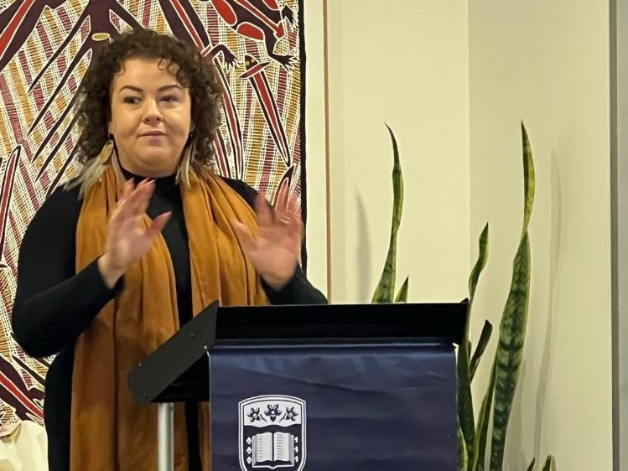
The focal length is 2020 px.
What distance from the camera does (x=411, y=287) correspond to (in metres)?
5.60

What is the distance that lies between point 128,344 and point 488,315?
1415 mm

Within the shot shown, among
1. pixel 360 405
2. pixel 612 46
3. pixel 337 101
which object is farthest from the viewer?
pixel 337 101

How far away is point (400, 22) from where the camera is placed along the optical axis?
5591mm

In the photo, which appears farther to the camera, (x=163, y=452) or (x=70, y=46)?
(x=70, y=46)

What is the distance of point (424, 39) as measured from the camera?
5.65 metres

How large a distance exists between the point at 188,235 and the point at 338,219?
681 mm

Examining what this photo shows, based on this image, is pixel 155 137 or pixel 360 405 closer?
pixel 360 405

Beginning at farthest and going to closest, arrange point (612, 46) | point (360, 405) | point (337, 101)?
1. point (337, 101)
2. point (612, 46)
3. point (360, 405)

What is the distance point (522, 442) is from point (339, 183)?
87 cm

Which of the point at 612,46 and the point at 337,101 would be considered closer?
the point at 612,46

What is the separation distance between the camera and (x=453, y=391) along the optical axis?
315cm

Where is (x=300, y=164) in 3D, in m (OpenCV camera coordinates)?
(-0.04, -0.19, 5.30)

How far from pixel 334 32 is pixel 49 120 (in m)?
0.89

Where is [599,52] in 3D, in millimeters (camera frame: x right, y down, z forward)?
(666, -428, 4738)

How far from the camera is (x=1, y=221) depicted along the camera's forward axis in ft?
16.1

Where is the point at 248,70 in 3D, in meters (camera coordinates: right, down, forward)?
(-0.17, -0.43, 5.26)

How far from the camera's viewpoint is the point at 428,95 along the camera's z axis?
5639mm

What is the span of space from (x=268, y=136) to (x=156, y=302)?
0.75 meters

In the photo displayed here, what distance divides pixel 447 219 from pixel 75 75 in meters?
1.21

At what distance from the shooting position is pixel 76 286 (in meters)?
4.62

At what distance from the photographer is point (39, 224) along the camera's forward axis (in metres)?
4.89

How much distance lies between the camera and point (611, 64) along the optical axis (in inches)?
181
